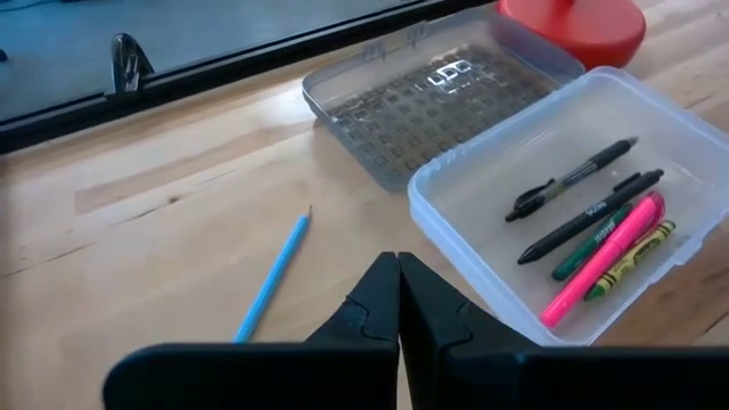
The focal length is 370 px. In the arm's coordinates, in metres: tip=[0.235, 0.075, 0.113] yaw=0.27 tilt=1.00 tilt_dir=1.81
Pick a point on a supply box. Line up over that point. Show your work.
Supply box: pixel (484, 186)
Where the gripper would land: (375, 371)
Error right in the image ≈ 0.082 m
Error up in the image ≈ 0.128 m
Image right, in the arm's axes = (cos(yaw), sin(yaw)) = (cos(0.27), sin(0.27)) = (0.964, 0.267)
Image up, in the arm's axes = (-sin(yaw), cos(yaw)) = (-0.267, 0.964)
Move = error right × image right + error up × image up = 0.082 × (0.964, 0.267) + 0.128 × (-0.267, 0.964) = (0.045, 0.145) m
Target = tip + move = (0.235, 0.075) + (0.045, 0.145) = (0.280, 0.220) m
Distance to move = √(0.045² + 0.145²) = 0.152 m
Lined up already (within 0.02 m)? 0.152 ≥ 0.02, so no
